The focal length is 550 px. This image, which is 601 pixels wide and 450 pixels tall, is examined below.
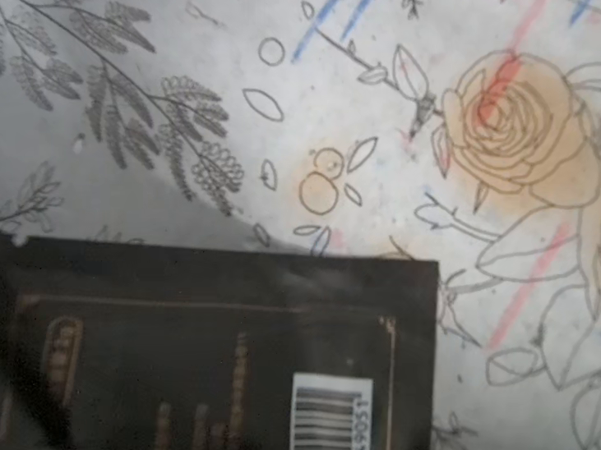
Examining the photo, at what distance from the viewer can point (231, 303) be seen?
114mm

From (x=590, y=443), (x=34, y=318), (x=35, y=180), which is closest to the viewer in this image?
(x=590, y=443)

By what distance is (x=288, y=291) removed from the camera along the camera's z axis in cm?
11.3

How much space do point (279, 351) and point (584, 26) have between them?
0.278 ft

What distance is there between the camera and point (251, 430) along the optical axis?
0.108 metres

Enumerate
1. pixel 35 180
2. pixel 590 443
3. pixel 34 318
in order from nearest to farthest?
pixel 590 443 < pixel 34 318 < pixel 35 180

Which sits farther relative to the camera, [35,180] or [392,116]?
[35,180]

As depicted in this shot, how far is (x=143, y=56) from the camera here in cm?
13.8

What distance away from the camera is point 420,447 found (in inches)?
4.11

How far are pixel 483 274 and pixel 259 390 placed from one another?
1.88 inches

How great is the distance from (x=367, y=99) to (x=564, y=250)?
0.050 meters

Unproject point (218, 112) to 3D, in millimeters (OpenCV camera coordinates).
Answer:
(-17, -24, 129)

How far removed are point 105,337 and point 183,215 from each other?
0.095ft

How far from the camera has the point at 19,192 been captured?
0.147 meters

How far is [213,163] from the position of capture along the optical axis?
0.129m

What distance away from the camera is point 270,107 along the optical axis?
4.90 inches

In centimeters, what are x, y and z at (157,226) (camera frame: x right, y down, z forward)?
(-3.1, 0.0, 13.2)

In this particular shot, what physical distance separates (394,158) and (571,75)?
0.126ft

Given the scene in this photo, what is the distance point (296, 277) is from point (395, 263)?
0.020m

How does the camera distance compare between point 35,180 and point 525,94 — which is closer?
point 525,94

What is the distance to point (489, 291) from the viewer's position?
0.340 feet

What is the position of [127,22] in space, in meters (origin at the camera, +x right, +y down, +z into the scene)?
(-0.040, -0.046, 0.141)
